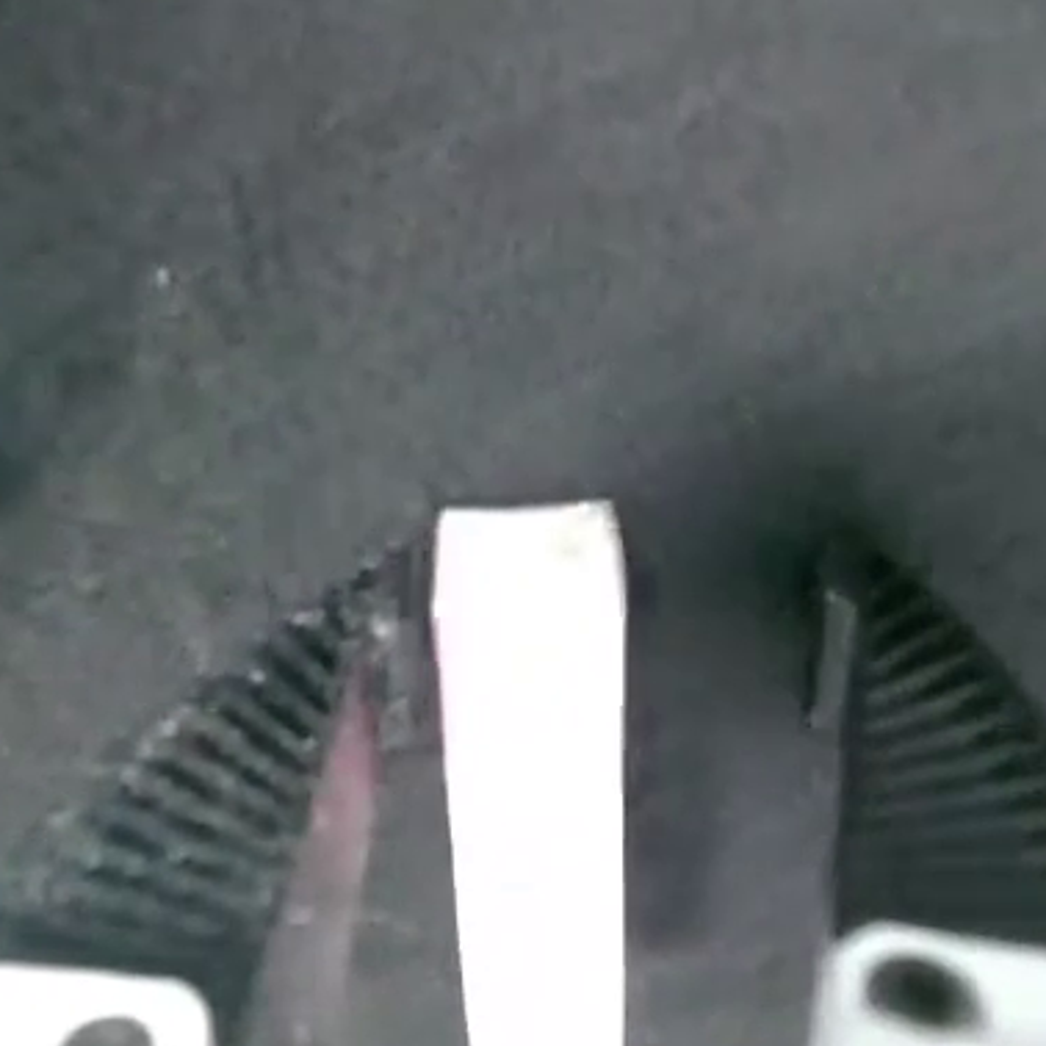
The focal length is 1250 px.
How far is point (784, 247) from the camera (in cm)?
11.1
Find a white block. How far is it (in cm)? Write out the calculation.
Position in the image: (529, 579)
Edge pixels: (446, 785), (621, 785)
Size in pixels = 621 − 446 = 175 px
Actual size ≈ 1.8 cm
Depth = focal length × actual size ÷ size in pixels = 1250 × 1.8 ÷ 175 = 12.9 cm
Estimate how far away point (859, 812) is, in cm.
9.4
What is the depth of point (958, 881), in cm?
8.7
